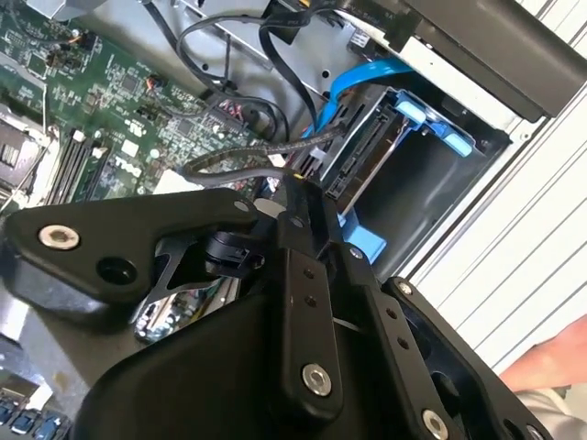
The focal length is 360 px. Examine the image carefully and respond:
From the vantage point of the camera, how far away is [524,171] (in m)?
0.349

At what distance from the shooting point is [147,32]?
0.317 metres

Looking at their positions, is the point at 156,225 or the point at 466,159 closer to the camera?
the point at 156,225

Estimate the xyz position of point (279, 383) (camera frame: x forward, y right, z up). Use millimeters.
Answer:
(64, -2, -29)

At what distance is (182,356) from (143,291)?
15 mm

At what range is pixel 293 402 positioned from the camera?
0.062 m

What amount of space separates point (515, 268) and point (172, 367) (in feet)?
1.377

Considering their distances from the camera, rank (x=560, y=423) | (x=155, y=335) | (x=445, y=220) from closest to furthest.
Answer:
1. (x=445, y=220)
2. (x=155, y=335)
3. (x=560, y=423)

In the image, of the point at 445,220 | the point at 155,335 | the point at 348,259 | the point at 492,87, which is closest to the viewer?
the point at 348,259

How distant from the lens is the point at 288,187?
0.154 m

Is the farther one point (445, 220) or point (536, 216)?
point (536, 216)

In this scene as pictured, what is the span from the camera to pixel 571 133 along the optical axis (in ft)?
1.092

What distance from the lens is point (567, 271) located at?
0.390 meters

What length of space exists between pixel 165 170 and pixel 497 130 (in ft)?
0.922

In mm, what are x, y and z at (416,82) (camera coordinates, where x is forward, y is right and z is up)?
(189, 65, 71)

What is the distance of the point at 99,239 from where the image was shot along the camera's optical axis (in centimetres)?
7.5

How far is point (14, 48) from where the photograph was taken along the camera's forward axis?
0.313 metres

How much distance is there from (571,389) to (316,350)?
0.790m

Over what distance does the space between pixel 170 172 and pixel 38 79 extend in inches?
5.55

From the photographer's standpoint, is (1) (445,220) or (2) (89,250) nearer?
(2) (89,250)

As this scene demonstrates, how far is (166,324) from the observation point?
1.344 ft

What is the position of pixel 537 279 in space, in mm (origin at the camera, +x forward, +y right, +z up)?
(394, 268, -67)

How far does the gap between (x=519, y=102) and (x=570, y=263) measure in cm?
30.1
